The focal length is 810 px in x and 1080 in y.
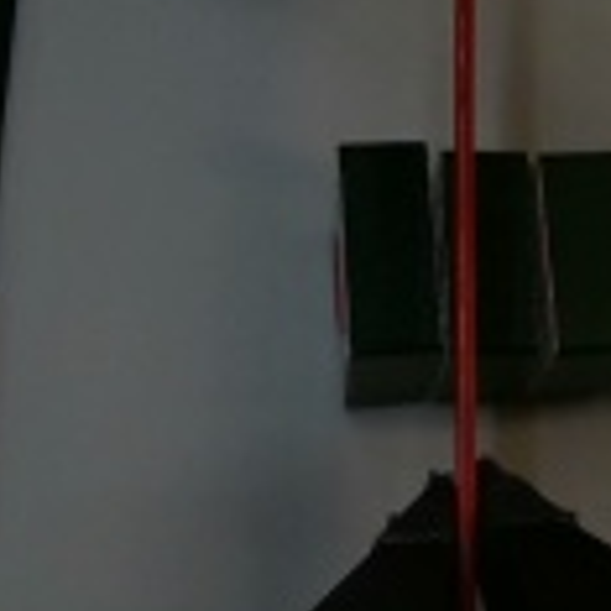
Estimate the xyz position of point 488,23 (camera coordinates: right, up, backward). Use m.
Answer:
(0.052, 0.060, -0.229)

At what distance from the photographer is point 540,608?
0.284 ft

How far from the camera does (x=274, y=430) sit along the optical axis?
0.20 m

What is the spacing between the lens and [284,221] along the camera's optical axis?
216 mm

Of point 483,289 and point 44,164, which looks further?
point 44,164

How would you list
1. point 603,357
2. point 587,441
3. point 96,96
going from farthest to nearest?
point 96,96 > point 587,441 > point 603,357

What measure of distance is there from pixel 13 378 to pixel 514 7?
0.502 feet

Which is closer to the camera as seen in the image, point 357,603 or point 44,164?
point 357,603

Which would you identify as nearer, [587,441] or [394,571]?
[394,571]

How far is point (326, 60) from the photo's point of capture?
22.8 cm

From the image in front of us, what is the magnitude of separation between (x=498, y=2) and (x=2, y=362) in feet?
0.49

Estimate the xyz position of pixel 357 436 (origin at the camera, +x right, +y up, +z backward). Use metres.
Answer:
(0.013, -0.025, -0.202)

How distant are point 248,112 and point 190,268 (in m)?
0.04

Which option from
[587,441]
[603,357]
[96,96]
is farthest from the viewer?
[96,96]

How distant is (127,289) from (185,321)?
0.051 ft

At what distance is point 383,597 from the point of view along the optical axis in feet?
0.30

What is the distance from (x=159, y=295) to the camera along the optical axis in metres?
0.21

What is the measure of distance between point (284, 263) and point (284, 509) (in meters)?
0.05

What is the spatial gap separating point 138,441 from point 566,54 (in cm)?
14.1

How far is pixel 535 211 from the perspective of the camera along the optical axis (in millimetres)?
174

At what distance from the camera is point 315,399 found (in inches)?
8.05

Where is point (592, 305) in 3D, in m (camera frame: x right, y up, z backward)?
(0.062, 0.000, -0.167)

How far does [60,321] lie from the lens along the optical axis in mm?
212
